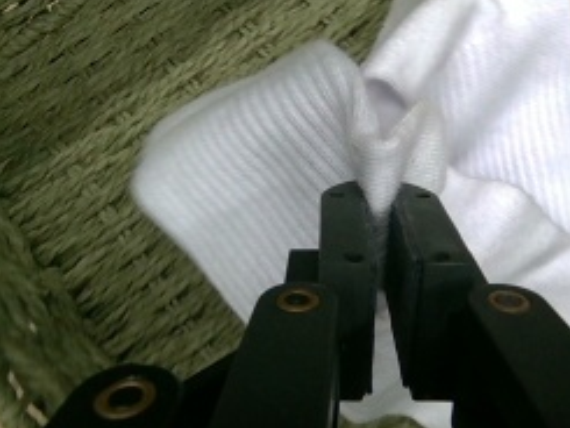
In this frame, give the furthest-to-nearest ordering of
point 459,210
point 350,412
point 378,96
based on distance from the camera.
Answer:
point 350,412, point 459,210, point 378,96

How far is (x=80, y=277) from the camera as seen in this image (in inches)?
7.30

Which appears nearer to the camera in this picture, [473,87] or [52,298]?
[473,87]

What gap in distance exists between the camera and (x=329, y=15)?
18.7 cm

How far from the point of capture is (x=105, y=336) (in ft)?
0.60

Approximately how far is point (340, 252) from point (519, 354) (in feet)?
0.12

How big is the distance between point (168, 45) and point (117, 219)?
0.07 meters

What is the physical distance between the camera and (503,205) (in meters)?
0.15

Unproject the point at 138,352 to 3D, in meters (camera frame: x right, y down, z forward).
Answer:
(-0.051, 0.049, 0.182)

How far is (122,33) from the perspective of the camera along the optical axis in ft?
0.62

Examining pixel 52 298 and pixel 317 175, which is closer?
pixel 317 175

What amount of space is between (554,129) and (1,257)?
17.8 cm

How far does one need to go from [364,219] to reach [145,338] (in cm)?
11.3

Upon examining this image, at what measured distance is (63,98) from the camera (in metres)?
0.19

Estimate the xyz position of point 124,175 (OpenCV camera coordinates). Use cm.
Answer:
(-5.6, -1.4, 18.7)

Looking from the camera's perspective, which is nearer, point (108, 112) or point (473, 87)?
point (473, 87)

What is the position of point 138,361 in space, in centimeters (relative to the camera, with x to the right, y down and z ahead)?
(-5.1, 5.2, 18.2)

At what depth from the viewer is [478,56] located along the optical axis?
0.14m

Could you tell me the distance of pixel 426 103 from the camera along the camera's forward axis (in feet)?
0.42

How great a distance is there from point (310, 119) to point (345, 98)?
0.01 m

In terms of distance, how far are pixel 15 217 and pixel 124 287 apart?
0.147 ft

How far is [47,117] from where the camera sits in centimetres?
18.9

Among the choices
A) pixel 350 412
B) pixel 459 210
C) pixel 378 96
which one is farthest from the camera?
pixel 350 412
